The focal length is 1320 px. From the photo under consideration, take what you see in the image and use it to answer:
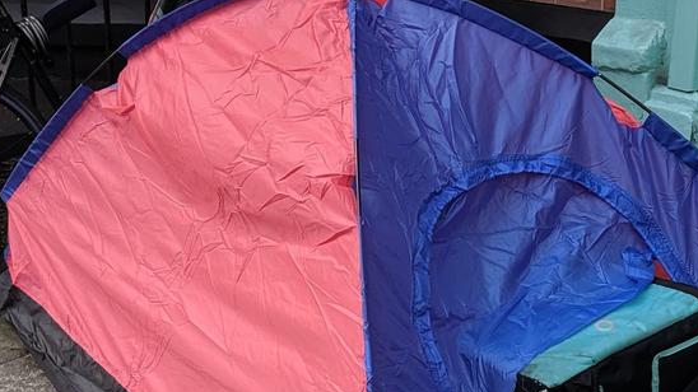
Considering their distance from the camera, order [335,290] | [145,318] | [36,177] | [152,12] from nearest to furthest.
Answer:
[335,290]
[145,318]
[36,177]
[152,12]

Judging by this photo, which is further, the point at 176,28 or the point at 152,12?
the point at 152,12

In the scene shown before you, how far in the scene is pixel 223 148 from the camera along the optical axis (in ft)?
11.0

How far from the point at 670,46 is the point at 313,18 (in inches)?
101

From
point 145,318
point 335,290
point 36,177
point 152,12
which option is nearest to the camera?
point 335,290

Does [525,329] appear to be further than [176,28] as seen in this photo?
No

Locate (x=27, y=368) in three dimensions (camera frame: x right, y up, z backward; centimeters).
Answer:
(-103, -55, -422)

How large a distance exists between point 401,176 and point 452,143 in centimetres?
18

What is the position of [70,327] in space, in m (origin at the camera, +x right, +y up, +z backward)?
(-0.83, -0.39, -3.93)

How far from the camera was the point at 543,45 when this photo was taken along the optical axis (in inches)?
132

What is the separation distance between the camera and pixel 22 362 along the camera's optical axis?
426cm

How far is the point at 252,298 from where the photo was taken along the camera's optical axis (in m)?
3.13

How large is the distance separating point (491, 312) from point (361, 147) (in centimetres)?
49

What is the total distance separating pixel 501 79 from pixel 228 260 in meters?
0.81

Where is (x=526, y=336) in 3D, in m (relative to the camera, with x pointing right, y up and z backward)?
(0.40, -0.32, -3.01)

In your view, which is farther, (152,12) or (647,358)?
(152,12)

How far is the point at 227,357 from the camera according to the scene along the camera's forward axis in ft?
10.4

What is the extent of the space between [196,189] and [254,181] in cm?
29

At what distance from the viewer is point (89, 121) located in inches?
155

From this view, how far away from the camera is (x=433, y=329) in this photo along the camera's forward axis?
292cm

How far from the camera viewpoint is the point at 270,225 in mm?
3139

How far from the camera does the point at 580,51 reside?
19.2 feet

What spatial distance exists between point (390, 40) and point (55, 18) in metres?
1.68
